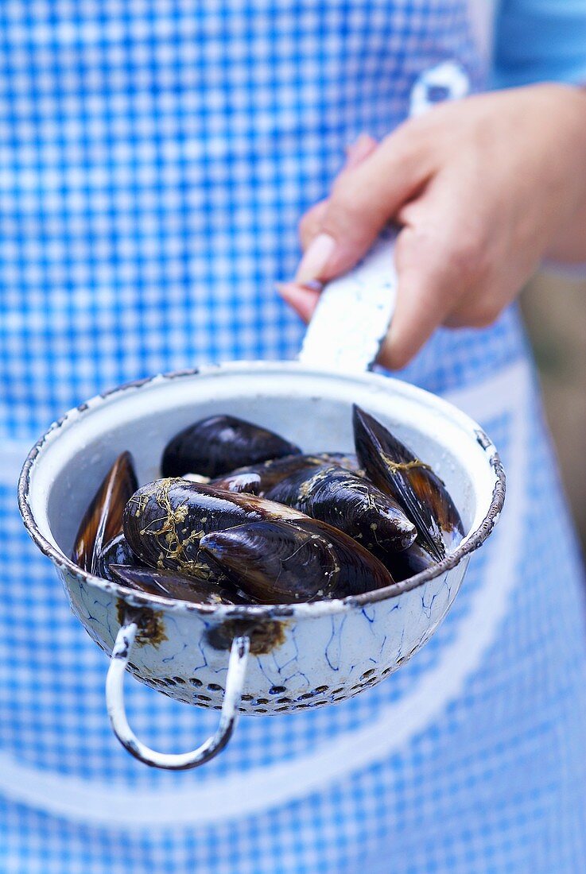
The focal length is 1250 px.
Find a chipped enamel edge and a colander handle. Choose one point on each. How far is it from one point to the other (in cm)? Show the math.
Chipped enamel edge: at (263, 609), depth ≈ 38.4 cm
Colander handle: at (132, 737), depth ≈ 37.6 cm
Difference in the image plane ≈ 5.4 cm
Depth difference = 38.4 − 37.6 = 0.8 cm
Straight-line distance = √(difference in the image plane² + depth difference²) = √(5.4² + 0.8²) = 5.5 cm
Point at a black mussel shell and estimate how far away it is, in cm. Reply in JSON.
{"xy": [294, 562], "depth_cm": 42.1}
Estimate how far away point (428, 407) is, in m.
0.497
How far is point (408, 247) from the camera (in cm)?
58.7
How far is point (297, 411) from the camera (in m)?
0.524
